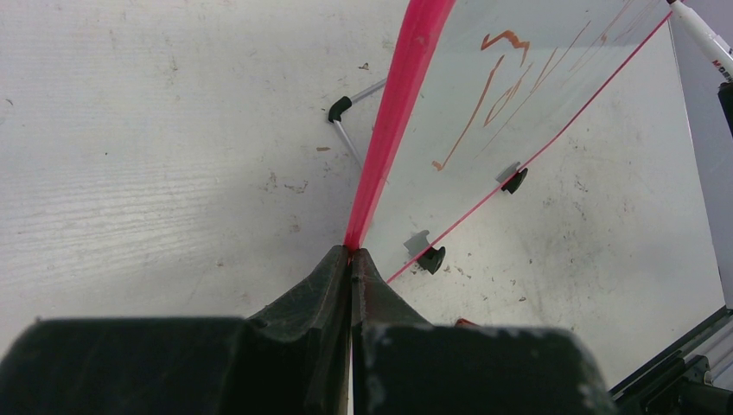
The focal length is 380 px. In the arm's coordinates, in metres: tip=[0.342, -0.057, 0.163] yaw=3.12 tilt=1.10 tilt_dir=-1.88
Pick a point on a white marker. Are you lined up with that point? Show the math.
White marker: pixel (716, 49)
Where the gripper would land if lowered vertically: (259, 258)
Error right in the image ~ 0.196 m
Error up in the image ~ 0.115 m
Image right, in the arm's axes = (cos(yaw), sin(yaw)) = (cos(3.12), sin(3.12)) = (-1.000, 0.022)
Image up, in the arm's axes = (-sin(yaw), cos(yaw)) = (-0.022, -1.000)
Move = error right * image right + error up * image up = 0.196 * (-1.000, 0.022) + 0.115 * (-0.022, -1.000) = (-0.199, -0.111) m
New position = tip + move = (0.342, -0.057) + (-0.199, -0.111) = (0.143, -0.168) m
Distance to move = sqrt((-0.199)**2 + (-0.111)**2) = 0.228 m
Lined up (within 0.02 m)? 0.228 >= 0.02, so no
